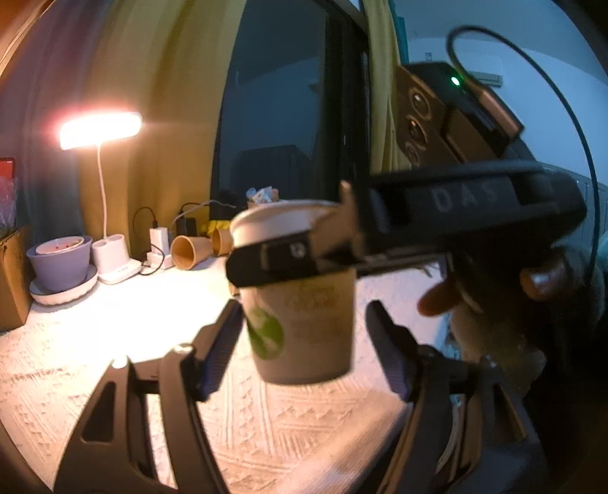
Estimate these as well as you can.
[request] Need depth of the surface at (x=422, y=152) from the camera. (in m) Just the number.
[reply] 0.124
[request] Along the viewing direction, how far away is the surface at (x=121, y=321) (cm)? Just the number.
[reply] 24.5
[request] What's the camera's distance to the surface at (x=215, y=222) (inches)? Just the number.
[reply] 23.9
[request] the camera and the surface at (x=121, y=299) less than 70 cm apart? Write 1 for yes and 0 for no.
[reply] 1
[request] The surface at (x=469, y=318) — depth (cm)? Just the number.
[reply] 9.9
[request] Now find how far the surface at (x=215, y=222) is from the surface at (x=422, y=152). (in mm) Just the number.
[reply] 576
